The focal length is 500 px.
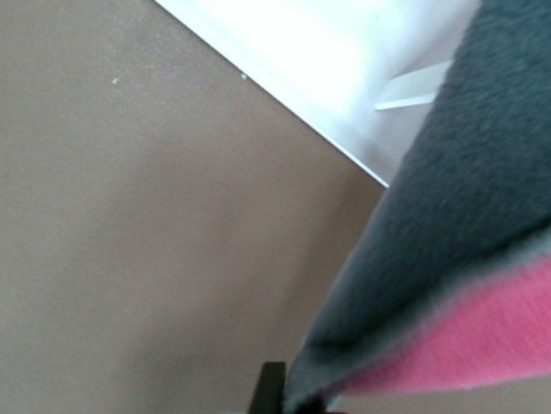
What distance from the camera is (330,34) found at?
0.673ft

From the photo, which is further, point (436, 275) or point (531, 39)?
point (436, 275)

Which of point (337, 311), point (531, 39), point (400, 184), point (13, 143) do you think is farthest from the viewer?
point (13, 143)

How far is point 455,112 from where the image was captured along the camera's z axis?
90 millimetres

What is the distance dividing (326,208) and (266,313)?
0.176ft

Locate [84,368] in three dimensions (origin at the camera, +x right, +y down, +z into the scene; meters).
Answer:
(-0.081, 0.068, 0.220)

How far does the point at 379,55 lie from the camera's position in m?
0.208

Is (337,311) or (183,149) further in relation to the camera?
(183,149)

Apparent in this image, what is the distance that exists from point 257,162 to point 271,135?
13 mm

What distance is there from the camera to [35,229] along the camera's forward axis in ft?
0.683

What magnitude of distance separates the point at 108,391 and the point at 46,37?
0.482 ft

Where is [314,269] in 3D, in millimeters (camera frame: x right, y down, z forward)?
(18, 28, 223)

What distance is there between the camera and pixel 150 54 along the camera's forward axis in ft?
0.660

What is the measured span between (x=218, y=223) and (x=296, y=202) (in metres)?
0.034

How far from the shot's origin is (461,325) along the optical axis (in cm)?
13.2

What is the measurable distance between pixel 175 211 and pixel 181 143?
28mm

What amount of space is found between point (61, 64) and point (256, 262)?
0.361 feet

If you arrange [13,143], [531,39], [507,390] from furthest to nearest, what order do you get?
[507,390] → [13,143] → [531,39]

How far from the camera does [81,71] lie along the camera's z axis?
0.200 metres

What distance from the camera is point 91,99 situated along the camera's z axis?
0.663 ft

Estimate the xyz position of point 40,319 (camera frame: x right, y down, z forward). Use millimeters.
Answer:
(-96, 46, 214)

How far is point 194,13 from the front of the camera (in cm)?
19.9

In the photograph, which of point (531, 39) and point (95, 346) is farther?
point (95, 346)
